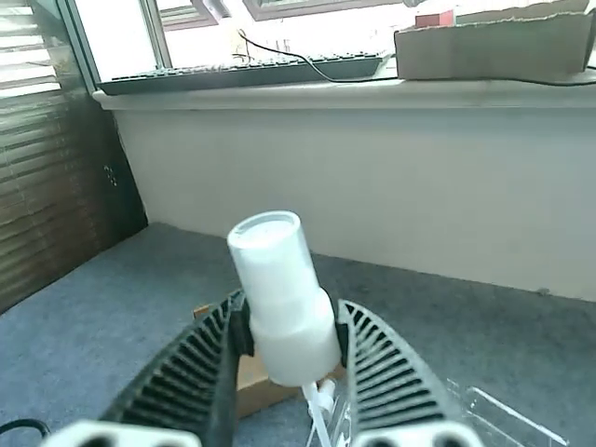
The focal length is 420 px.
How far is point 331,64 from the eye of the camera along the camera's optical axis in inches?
19.58

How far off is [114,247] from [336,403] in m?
0.569

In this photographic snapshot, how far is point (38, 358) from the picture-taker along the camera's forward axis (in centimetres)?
55.3

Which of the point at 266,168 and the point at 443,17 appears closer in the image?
the point at 443,17

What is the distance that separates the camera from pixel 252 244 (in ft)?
0.350

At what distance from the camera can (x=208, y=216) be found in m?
0.780

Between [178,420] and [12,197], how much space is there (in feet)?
2.370

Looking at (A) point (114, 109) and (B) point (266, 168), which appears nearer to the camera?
(B) point (266, 168)

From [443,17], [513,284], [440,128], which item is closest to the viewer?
[443,17]

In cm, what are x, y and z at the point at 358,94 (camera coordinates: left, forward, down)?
(-5.7, 48.5, -15.0)

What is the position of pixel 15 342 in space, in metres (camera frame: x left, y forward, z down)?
(0.411, 0.588, 0.166)

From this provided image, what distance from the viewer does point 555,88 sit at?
15.07 inches

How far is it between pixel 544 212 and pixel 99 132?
0.725 m

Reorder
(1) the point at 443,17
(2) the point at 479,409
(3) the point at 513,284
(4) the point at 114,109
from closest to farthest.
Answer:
(2) the point at 479,409 < (1) the point at 443,17 < (3) the point at 513,284 < (4) the point at 114,109

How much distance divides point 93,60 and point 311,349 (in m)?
0.788

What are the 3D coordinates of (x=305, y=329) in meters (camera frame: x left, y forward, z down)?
(0.001, 0.113, 0.028)

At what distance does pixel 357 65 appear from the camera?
0.493 m

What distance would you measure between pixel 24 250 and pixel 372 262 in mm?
561

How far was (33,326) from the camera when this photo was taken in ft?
2.024

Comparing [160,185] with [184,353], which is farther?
[160,185]

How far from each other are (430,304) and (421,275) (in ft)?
0.205

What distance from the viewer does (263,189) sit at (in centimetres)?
68.1

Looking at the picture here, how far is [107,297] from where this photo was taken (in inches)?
25.86
